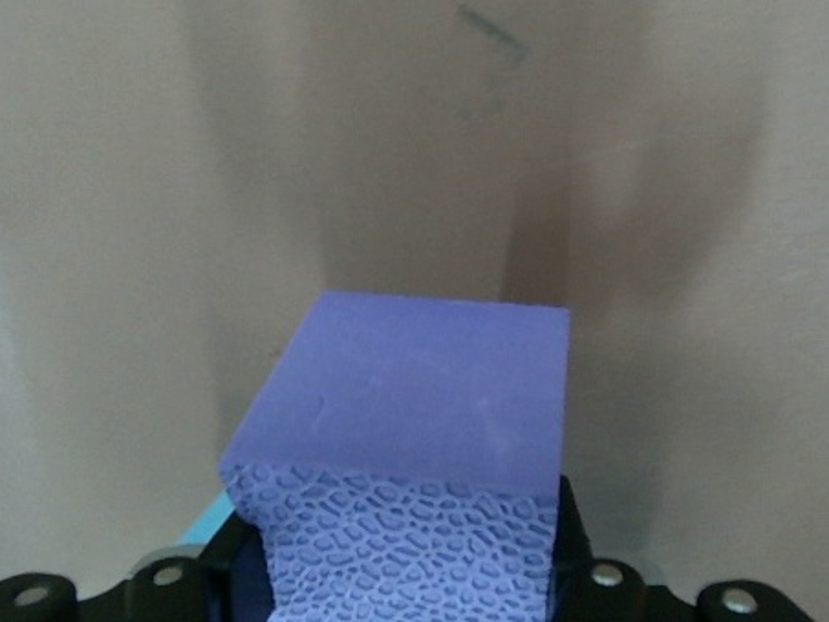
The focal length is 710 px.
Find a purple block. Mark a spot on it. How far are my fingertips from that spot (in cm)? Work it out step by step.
Where the fingertips would meet: pixel (411, 535), depth ≈ 16.4 cm
Purple block: pixel (390, 461), depth ≈ 12.0 cm
Ahead = object depth - fingertip depth = 12.0 - 16.4 = -4.4 cm
Right of the fingertips ≈ -0.1 cm
Down from the fingertips ≈ -2.9 cm
Distance = √(ahead² + right² + down²) = √((-4.4)² + (-0.1)² + (-2.9)²) = 5.3 cm
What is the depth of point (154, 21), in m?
0.196
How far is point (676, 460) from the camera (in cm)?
19.8
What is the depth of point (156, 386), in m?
0.245
